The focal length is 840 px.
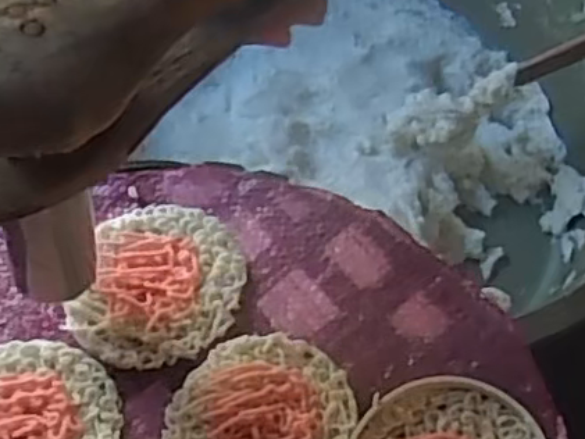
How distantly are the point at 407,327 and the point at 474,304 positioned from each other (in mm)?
32

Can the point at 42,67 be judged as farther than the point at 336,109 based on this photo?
No

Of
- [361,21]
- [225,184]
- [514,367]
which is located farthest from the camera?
[361,21]

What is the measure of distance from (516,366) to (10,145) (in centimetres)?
22.9

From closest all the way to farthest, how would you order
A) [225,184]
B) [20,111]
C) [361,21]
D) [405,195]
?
1. [20,111]
2. [225,184]
3. [405,195]
4. [361,21]

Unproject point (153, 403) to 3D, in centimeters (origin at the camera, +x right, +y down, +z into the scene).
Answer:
(-6.0, 8.0, 36.8)

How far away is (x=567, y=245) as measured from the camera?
595mm

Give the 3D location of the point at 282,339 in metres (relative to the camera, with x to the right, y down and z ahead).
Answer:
(-0.004, 0.054, 0.377)

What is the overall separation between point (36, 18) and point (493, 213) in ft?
1.425

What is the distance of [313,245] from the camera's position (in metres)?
0.403

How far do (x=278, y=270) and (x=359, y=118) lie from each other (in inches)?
9.31

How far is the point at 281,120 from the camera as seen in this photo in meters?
0.594

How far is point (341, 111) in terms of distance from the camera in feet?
2.006

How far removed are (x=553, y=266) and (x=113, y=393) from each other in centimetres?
35.1

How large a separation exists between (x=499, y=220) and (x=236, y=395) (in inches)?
12.89

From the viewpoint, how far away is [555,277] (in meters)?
0.588

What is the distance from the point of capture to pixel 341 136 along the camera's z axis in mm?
599

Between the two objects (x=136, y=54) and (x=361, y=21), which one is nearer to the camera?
(x=136, y=54)

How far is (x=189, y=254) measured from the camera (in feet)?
1.295

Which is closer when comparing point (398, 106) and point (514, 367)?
point (514, 367)

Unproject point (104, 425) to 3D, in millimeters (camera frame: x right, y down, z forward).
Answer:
(-79, 87, 360)

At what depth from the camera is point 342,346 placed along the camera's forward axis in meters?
0.379

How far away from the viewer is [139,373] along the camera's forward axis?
375 millimetres
